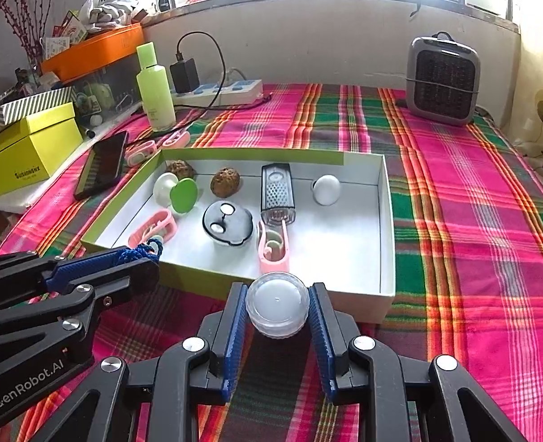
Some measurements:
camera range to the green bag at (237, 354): not in view
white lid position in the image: (277, 304)
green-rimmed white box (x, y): (367, 308)
